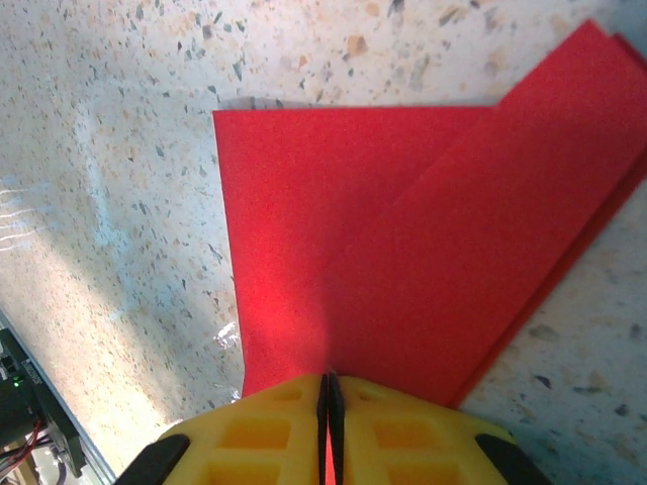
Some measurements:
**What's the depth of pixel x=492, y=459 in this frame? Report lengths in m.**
0.06 metres

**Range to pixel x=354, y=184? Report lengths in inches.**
3 inches

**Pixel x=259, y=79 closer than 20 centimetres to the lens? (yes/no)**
Yes

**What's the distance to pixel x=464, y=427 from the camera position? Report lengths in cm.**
6 centimetres

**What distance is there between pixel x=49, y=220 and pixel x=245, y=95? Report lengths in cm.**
19 centimetres

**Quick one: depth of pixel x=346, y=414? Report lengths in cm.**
7 centimetres

